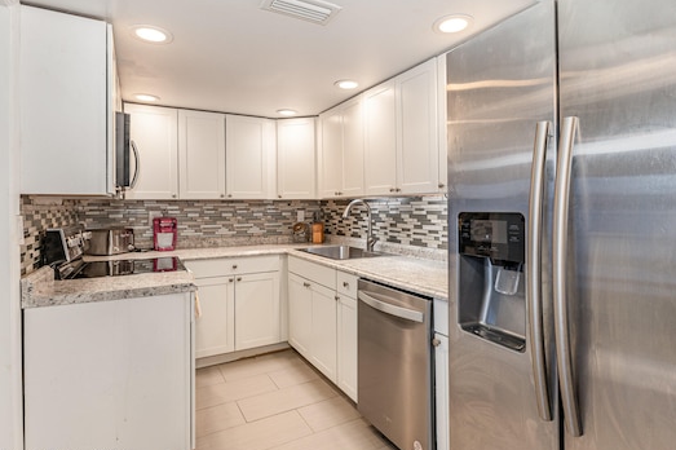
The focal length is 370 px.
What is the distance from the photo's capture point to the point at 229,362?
329cm

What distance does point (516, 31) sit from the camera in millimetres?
1099

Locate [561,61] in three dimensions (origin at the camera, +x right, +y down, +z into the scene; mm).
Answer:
(616, -450, 970)

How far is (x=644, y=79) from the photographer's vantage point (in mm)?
792

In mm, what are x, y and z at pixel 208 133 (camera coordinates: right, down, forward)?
(-1177, -844, 3474)

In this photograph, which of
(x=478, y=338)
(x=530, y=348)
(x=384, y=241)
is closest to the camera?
(x=530, y=348)

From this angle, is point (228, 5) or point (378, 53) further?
point (378, 53)

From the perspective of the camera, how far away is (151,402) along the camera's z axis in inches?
72.2

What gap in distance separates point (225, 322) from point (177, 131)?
1.71 m

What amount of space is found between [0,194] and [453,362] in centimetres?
186

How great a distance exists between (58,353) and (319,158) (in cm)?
246

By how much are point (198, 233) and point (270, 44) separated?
223cm

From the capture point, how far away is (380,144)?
2648mm

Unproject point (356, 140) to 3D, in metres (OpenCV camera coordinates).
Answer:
(0.15, -0.69, 2.98)

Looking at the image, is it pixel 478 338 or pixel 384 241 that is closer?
pixel 478 338

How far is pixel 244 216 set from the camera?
3.94 meters

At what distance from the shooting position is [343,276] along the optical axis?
2447 mm

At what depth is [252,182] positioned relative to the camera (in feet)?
12.0

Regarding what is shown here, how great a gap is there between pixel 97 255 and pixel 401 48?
111 inches

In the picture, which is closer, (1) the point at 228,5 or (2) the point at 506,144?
(2) the point at 506,144

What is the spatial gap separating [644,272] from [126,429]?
2072 millimetres

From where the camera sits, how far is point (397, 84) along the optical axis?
243 cm

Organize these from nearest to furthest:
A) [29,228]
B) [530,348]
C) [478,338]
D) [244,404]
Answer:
[530,348], [478,338], [29,228], [244,404]
